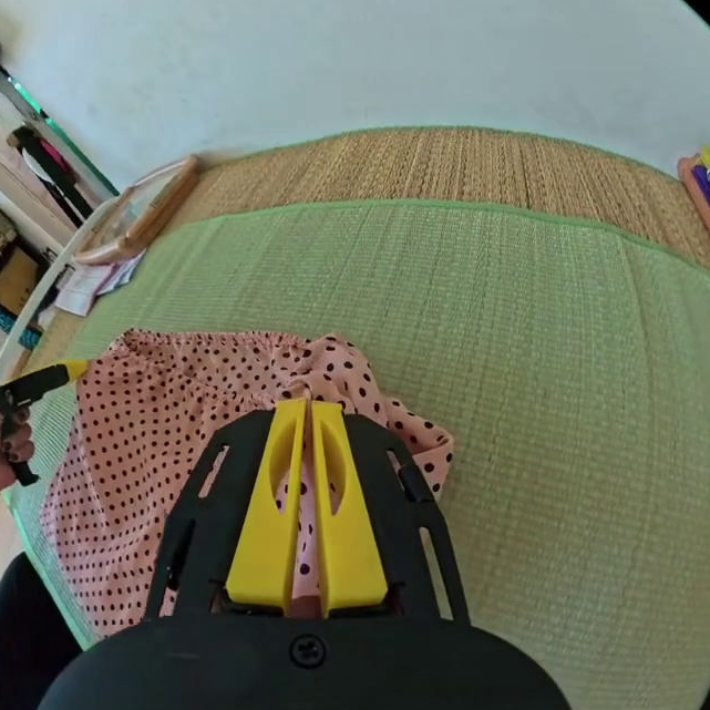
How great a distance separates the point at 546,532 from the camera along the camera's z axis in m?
0.20

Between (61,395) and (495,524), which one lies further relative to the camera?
(61,395)

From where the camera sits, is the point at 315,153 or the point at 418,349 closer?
the point at 418,349

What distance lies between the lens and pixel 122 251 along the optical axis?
2.034 ft

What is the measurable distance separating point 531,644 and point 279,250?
54.8cm

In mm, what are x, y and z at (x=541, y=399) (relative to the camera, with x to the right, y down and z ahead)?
(171, 34, 258)

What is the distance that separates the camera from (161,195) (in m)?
0.65

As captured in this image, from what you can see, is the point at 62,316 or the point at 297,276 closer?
the point at 297,276

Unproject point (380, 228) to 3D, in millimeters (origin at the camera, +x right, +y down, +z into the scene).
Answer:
(38, -176, 423)

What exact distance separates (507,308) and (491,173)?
0.28 metres

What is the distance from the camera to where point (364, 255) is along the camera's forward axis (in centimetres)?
40.5

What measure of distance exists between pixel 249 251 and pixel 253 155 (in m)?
0.45

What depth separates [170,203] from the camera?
0.68 meters

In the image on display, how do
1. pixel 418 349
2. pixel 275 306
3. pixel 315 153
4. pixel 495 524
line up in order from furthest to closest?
pixel 315 153
pixel 275 306
pixel 418 349
pixel 495 524

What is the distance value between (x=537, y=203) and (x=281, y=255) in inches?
15.11

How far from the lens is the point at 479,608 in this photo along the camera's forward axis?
0.18 metres

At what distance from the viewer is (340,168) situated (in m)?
0.55

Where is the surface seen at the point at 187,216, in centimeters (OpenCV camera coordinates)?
(-38.6, -35.1, 65.1)

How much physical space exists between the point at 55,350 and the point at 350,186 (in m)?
0.83

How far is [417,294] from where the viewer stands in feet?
1.16

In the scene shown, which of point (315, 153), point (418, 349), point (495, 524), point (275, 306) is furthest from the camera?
point (315, 153)

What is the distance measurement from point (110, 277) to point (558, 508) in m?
0.96

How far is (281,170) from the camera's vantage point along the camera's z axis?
618 millimetres
